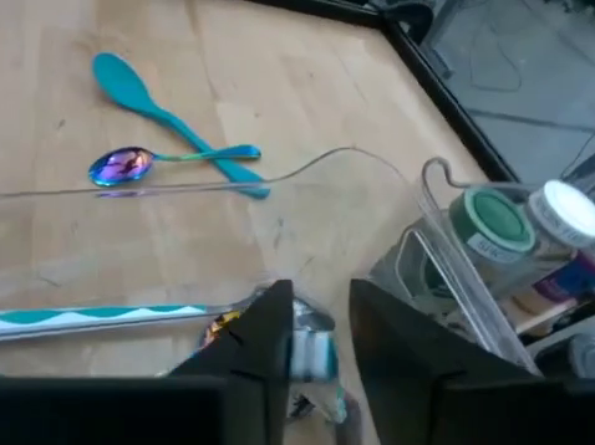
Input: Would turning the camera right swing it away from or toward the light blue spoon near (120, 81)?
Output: Away from.
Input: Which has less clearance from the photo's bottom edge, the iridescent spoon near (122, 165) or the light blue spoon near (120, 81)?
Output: The iridescent spoon.
